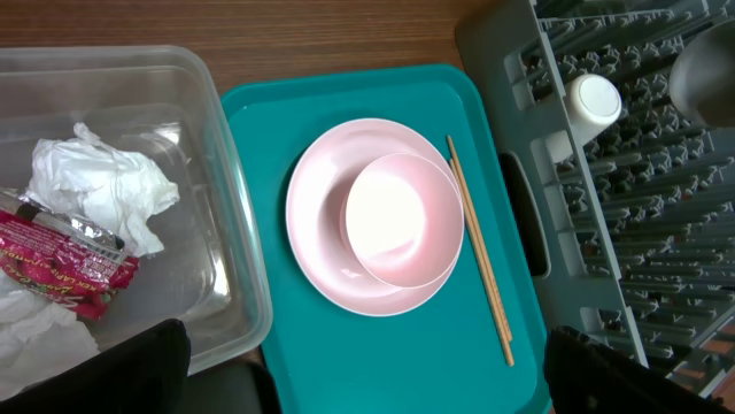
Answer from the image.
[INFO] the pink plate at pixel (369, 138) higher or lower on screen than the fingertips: higher
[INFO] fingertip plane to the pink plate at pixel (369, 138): 11.3 in
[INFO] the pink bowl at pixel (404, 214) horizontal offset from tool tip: 1.4 in right
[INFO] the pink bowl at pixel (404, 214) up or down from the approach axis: down
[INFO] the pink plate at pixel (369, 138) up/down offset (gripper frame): 1.1 in down
